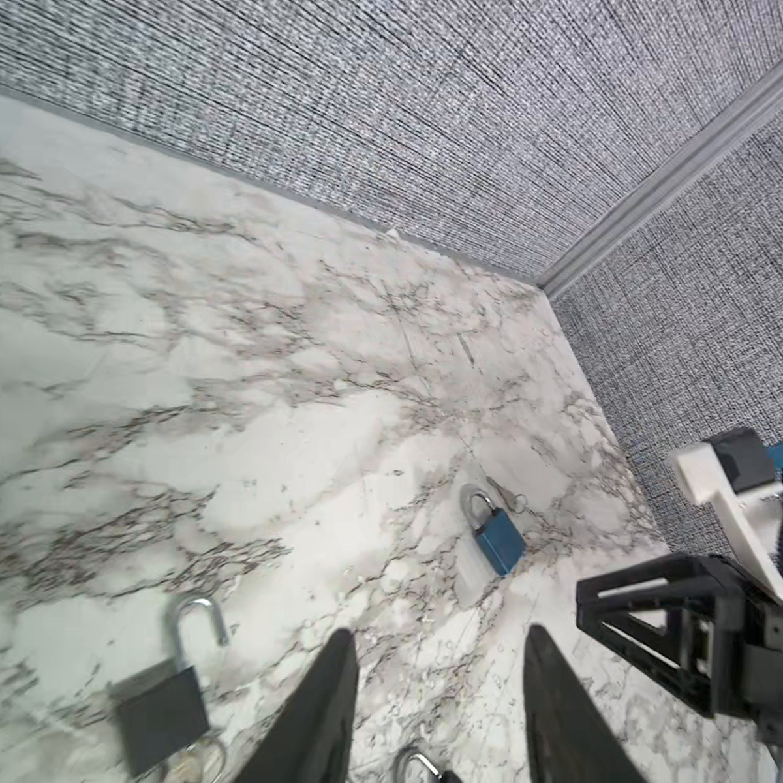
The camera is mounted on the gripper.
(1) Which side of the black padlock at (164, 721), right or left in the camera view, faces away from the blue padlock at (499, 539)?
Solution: Left
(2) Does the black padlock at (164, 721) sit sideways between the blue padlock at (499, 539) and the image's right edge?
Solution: No
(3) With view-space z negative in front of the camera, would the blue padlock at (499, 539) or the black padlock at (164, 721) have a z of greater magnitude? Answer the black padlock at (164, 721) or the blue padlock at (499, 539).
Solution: The blue padlock
